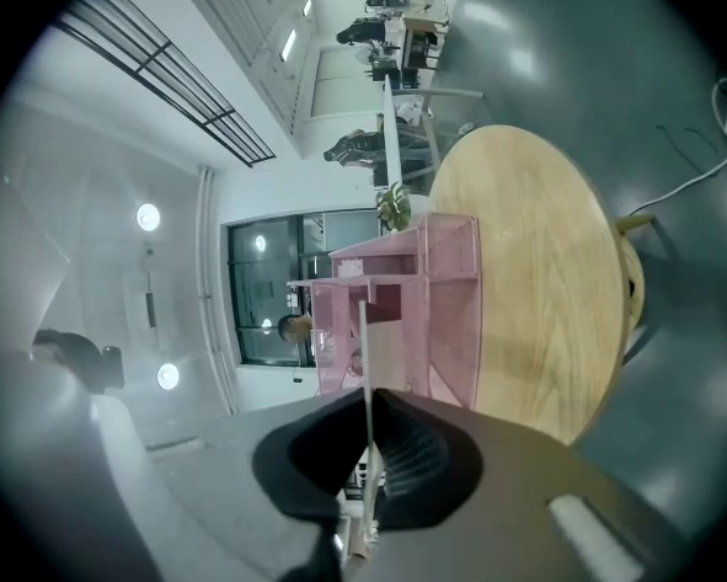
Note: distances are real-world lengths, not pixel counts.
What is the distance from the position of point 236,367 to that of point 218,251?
2.78 metres

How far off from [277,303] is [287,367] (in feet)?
4.88

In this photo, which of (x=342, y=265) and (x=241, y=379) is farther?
(x=241, y=379)

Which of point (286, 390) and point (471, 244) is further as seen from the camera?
point (286, 390)

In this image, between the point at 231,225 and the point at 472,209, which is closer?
the point at 472,209

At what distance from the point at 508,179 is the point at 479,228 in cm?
8.2

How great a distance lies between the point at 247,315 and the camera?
4.15 metres

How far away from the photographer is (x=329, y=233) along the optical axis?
3.87 m

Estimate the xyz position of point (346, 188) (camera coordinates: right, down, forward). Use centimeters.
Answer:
(-36.3, -205.7, 350.7)

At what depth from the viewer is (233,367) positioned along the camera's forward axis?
3.87m

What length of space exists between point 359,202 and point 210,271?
3724 millimetres

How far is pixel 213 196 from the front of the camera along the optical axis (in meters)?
3.65

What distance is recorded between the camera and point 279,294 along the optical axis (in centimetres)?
405.5

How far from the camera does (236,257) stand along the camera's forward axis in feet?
13.42

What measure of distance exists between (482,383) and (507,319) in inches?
4.24

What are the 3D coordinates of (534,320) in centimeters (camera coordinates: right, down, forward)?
(16.9, 2.8, 14.1)

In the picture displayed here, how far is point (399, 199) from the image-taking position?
390mm

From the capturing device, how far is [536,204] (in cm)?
13.1

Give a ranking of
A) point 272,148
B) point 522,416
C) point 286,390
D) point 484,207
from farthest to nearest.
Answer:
point 286,390
point 272,148
point 484,207
point 522,416

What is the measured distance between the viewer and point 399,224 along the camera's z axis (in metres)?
0.40

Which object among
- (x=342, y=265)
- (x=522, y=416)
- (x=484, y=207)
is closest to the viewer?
(x=522, y=416)

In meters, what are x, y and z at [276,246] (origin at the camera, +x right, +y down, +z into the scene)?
(-1.981, -1.010, 4.000)

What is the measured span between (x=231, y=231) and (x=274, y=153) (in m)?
2.16
